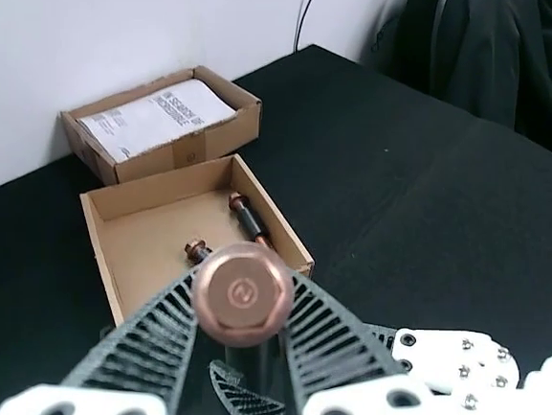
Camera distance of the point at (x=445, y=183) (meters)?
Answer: 0.549 m
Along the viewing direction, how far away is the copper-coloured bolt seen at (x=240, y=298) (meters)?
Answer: 0.093 m
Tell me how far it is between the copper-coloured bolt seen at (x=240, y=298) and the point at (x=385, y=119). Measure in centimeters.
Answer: 58.0 cm
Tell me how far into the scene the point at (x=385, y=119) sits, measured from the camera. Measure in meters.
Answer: 0.628 m
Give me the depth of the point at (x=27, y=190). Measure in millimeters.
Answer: 497 mm
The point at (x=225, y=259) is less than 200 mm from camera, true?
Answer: yes
